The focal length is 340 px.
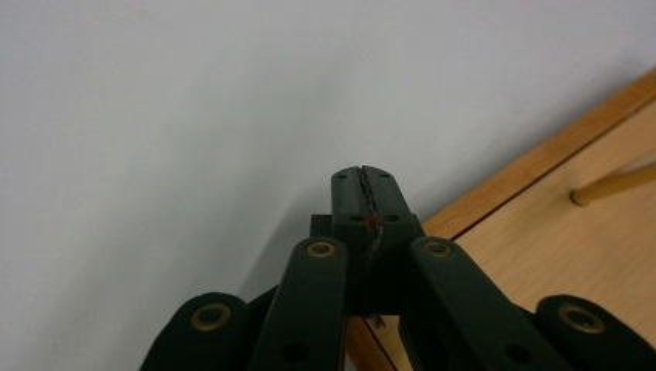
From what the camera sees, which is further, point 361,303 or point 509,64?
point 509,64

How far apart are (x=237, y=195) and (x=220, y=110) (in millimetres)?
39

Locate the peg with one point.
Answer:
(611,184)

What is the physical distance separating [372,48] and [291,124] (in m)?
0.051

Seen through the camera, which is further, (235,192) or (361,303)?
(235,192)

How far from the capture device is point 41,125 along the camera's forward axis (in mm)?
141

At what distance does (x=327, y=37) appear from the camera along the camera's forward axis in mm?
153

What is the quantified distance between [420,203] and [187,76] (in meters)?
0.113

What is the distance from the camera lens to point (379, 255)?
7.6 cm

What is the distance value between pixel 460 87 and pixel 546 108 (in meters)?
0.037

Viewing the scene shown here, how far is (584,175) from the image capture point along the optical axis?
0.137 meters

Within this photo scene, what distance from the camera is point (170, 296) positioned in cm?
11.8

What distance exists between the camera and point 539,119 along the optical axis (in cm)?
13.8

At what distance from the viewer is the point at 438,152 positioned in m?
0.134

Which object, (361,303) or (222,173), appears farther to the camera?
(222,173)

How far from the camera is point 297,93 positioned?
5.65 inches

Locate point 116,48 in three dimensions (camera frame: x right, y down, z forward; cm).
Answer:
(-9.7, -6.3, 15.3)

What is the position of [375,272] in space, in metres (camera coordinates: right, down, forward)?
(0.011, 0.020, 0.077)
